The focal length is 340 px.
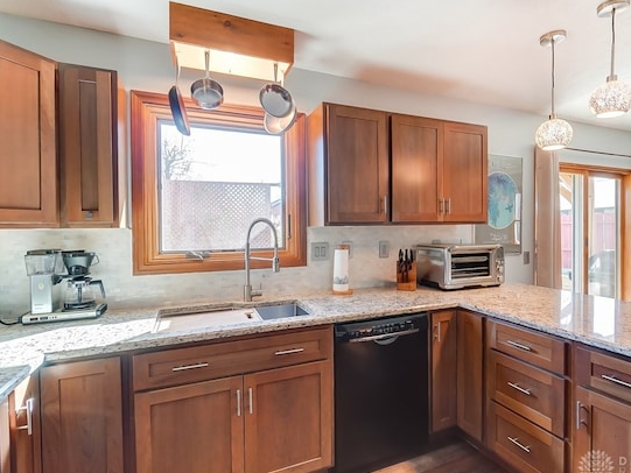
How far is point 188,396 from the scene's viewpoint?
151cm

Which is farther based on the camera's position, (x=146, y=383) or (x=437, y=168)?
(x=437, y=168)

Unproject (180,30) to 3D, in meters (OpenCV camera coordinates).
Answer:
(-0.65, -0.99, 1.66)

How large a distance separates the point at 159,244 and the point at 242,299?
1.96ft

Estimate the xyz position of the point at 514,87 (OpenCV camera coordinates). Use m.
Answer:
(1.57, -1.17, 2.54)

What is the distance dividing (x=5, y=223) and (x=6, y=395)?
72 cm

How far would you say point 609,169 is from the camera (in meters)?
3.56

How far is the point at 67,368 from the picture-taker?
136cm

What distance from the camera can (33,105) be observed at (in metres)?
1.50

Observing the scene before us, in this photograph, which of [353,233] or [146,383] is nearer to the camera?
[146,383]

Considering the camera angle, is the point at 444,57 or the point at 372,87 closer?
the point at 444,57

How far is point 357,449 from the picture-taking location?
1799mm

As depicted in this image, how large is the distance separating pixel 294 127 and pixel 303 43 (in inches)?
20.3

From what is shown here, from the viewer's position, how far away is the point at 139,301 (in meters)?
2.00

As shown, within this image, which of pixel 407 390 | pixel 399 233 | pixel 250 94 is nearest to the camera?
pixel 407 390

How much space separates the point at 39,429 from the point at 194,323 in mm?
712

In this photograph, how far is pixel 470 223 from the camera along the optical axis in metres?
2.43

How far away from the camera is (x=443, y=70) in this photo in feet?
7.56

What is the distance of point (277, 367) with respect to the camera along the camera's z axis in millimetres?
1644

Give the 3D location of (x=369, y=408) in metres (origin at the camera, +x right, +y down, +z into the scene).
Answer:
(0.29, 0.93, 1.81)

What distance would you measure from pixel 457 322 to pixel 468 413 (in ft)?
1.73

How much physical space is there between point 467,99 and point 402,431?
2.60m

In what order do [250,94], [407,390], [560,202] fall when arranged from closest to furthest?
1. [407,390]
2. [250,94]
3. [560,202]
